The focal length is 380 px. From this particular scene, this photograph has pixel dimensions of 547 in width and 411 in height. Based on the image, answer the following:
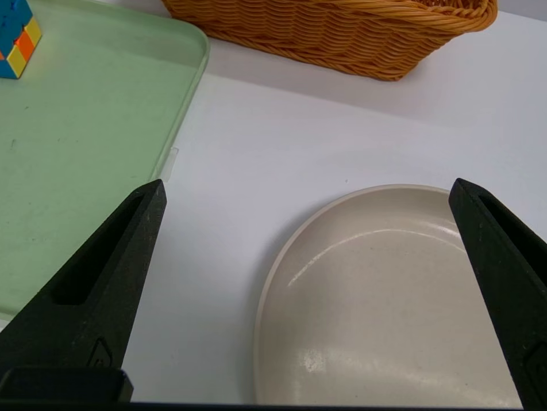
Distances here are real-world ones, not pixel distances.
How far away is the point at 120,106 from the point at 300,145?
0.14m

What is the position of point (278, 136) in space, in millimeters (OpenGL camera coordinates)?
(4, 56, -303)

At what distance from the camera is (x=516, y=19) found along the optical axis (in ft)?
1.45

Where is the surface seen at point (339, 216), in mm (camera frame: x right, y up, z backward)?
(42, -7, -241)

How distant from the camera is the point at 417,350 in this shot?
8.68 inches

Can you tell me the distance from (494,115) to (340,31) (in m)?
0.17

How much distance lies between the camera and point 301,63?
35.4cm

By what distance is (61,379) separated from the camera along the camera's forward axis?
61mm

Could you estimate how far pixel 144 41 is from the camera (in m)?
0.34

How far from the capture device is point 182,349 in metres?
0.21

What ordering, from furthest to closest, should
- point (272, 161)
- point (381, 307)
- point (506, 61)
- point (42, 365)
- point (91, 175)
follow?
point (506, 61) > point (272, 161) > point (91, 175) > point (381, 307) > point (42, 365)

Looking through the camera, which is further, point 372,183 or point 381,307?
point 372,183

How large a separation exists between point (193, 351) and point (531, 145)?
0.34 m

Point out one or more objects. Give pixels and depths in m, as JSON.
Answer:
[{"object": "plate", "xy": [392, 297], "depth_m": 0.235}, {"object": "tray", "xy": [18, 170], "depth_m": 0.253}]

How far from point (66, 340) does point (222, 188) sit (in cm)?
20.5

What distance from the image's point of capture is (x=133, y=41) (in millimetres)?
335

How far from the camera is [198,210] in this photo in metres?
0.26

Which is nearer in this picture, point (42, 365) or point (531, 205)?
point (42, 365)
